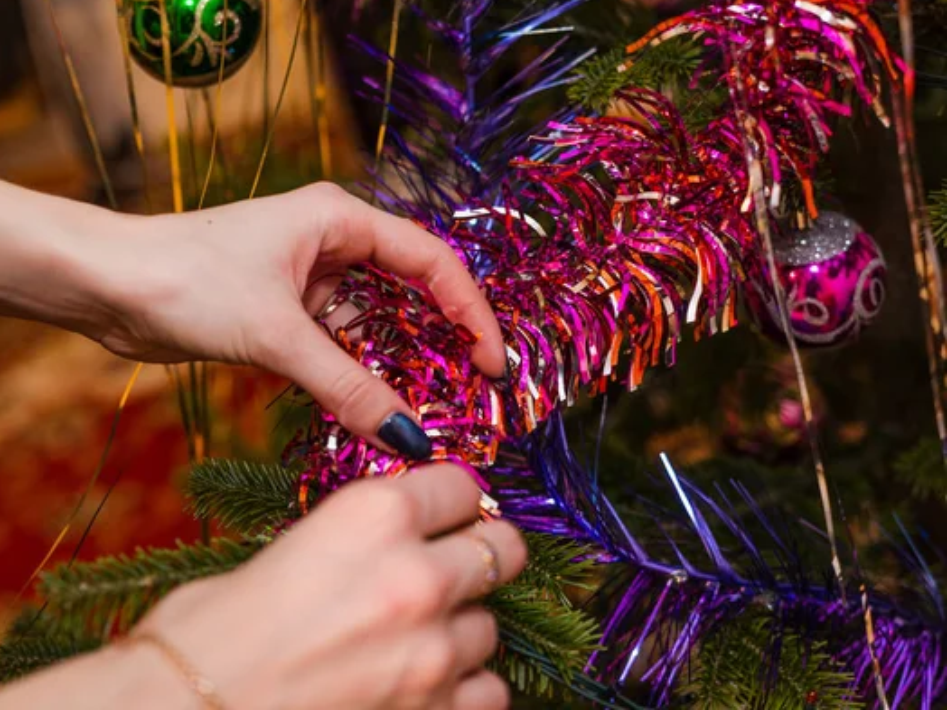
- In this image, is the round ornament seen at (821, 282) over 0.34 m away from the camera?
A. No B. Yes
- B
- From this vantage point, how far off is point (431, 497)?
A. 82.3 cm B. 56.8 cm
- B
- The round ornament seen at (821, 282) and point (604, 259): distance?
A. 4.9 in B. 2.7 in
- A
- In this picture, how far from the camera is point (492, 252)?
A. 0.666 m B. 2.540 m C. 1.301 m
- A
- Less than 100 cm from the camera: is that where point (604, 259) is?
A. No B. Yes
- B
